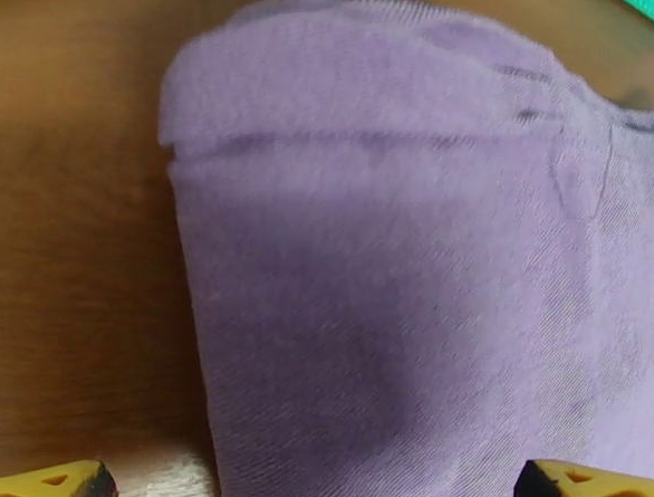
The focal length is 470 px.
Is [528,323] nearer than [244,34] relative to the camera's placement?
No

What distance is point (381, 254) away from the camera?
13.0 centimetres

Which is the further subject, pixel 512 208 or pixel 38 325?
pixel 512 208

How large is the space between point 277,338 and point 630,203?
197mm

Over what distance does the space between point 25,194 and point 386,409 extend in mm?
113

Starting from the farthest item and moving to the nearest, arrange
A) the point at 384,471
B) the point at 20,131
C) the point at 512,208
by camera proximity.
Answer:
the point at 512,208
the point at 384,471
the point at 20,131

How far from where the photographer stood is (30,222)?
0.316 feet

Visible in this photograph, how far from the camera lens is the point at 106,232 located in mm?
106

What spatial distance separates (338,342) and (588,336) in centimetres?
12.6

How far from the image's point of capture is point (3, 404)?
0.297 ft

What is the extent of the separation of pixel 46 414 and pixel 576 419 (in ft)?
0.67

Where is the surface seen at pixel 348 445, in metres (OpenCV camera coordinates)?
(0.006, 0.055, 0.124)

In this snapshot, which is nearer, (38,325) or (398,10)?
(38,325)

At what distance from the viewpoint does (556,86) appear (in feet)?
0.55

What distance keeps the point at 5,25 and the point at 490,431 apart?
0.651 feet

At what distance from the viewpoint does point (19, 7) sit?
0.302ft

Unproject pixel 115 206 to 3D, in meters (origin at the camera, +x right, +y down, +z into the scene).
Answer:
(-0.052, -0.011, 0.107)

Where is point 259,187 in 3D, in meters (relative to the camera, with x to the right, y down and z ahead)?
(-0.017, -0.015, 0.117)

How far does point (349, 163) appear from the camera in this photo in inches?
4.97

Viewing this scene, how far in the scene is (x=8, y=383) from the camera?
0.09m

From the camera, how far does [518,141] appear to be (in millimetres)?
158

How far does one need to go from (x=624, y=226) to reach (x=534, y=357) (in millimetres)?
98

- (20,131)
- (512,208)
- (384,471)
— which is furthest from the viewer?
(512,208)
